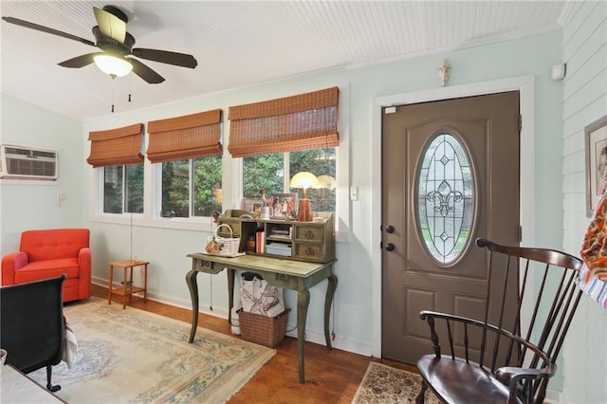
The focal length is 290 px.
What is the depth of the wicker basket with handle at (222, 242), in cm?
267.4
